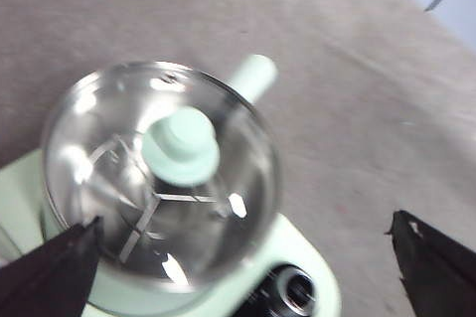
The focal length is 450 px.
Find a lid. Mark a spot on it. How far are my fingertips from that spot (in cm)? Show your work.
Where the fingertips would meet: at (251, 227), depth ≈ 12.3 cm
Lid: at (155, 148), depth ≈ 27.1 cm
Ahead = object depth - fingertip depth = 27.1 - 12.3 = 14.8 cm
Right of the fingertips ≈ -5.6 cm
Down from the fingertips ≈ -1.2 cm
Distance = √(ahead² + right² + down²) = √(14.8² + (-5.6)² + (-1.2)²) = 15.9 cm
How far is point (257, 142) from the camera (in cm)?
33.5
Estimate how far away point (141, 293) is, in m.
0.262
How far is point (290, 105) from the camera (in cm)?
56.4
